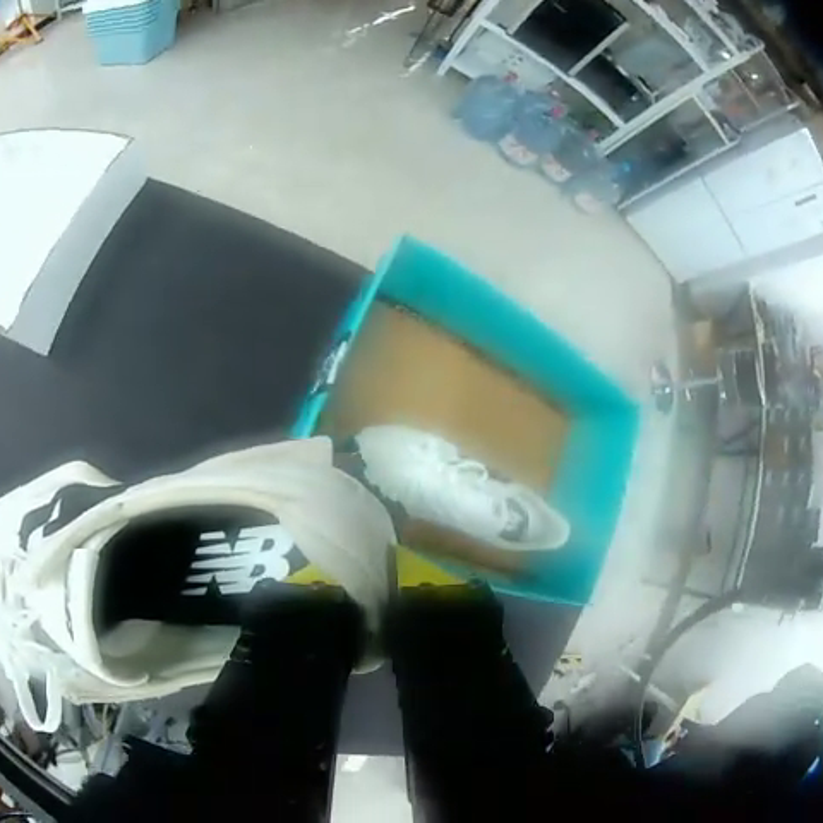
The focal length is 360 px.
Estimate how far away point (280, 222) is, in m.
1.226
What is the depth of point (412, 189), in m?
1.416
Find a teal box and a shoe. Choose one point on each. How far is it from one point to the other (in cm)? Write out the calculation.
Teal box: at (417, 278), depth ≈ 38.2 cm
Shoe: at (448, 489), depth ≈ 37.0 cm
Difference across the image ≈ 23.1 cm
Depth difference = 38.2 - 37.0 = 1.2 cm
Straight-line distance = √(difference across the image² + depth difference²) = √(23.1² + 1.2²) = 23.1 cm
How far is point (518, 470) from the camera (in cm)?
51.2
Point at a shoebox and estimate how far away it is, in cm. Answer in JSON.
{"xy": [436, 352], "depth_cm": 47.9}
